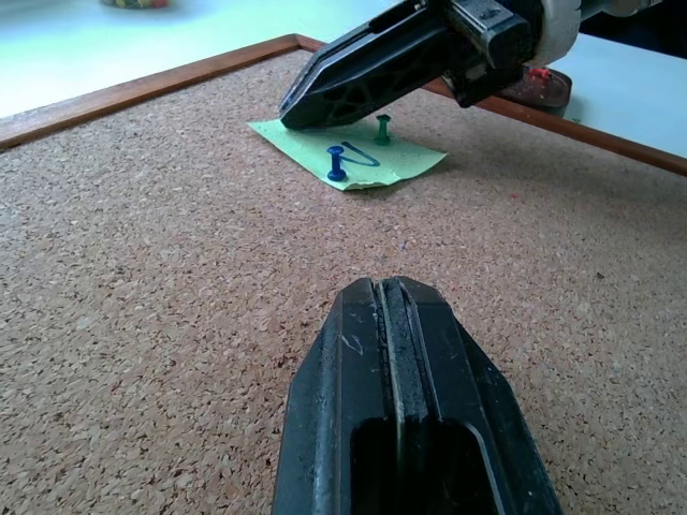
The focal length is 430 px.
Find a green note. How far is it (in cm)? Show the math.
Location: (370, 165)
Endpoints: (285, 154), (444, 156)
Apparent size = √((444 - 285)² + (156 - 154)²) = 159 px
Actual size ≈ 7.2 cm
Depth = focal length × actual size / apparent size = 430 × 7.2 / 159 = 19.5 cm
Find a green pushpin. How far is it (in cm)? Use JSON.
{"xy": [382, 138], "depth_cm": 19.6}
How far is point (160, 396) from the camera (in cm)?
9.4
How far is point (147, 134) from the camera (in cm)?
17.7
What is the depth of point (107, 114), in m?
0.19
